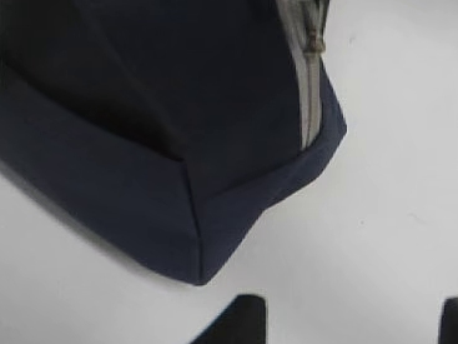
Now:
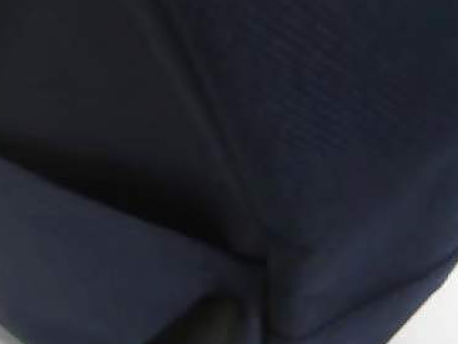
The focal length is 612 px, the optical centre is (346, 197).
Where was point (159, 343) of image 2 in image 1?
on the gripper
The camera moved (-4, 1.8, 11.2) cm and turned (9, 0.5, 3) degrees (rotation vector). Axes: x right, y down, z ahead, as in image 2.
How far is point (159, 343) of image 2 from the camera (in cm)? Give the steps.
Match in image 1: it moves with the camera, so can't triangulate
Depth by eye: about 9.3 cm
